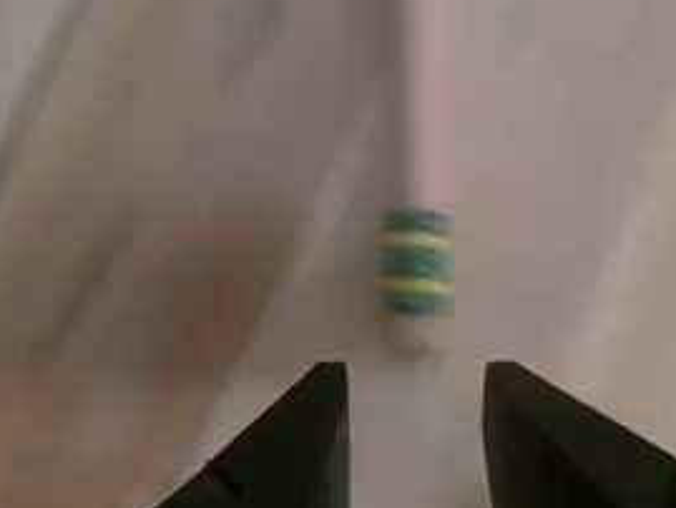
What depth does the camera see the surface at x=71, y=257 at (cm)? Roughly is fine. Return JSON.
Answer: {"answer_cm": 12}
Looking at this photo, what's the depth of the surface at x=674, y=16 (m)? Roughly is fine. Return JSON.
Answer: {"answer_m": 0.13}
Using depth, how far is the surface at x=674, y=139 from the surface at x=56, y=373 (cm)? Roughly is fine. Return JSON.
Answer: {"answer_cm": 10}
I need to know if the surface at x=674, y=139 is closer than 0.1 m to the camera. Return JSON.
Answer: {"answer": false}
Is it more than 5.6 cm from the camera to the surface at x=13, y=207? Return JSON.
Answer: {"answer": true}
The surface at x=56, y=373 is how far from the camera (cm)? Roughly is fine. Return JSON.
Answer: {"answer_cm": 12}
